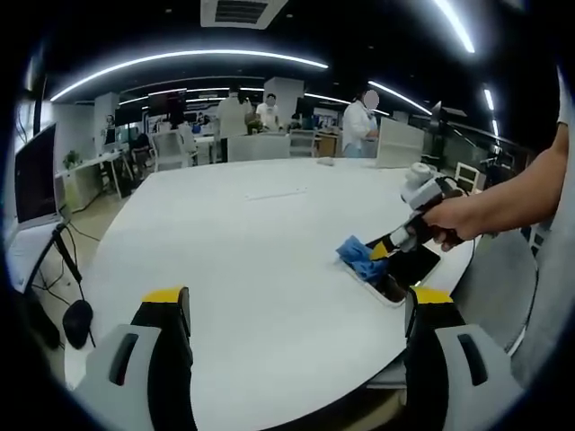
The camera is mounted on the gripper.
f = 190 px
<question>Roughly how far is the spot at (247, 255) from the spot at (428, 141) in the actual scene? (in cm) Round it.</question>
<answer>234 centimeters.</answer>
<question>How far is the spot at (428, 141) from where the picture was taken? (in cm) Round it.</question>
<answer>172 centimeters.</answer>
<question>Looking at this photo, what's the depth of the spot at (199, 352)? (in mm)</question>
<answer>196 millimeters.</answer>
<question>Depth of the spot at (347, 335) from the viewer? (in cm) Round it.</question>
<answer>24 centimeters.</answer>
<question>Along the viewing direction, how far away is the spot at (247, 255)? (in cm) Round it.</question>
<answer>41 centimeters.</answer>
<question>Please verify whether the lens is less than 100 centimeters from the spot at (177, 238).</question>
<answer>Yes.</answer>
